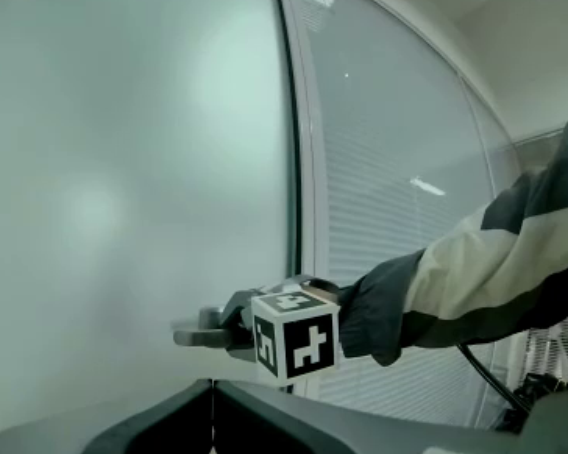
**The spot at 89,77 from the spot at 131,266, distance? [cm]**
about 37.9 cm

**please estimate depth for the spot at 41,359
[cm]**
about 19.5 cm

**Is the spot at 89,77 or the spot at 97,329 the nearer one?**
the spot at 97,329

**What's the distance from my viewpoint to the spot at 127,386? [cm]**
about 25.7 cm

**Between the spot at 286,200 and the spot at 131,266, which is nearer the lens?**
the spot at 131,266

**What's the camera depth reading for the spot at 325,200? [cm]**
about 47.5 cm

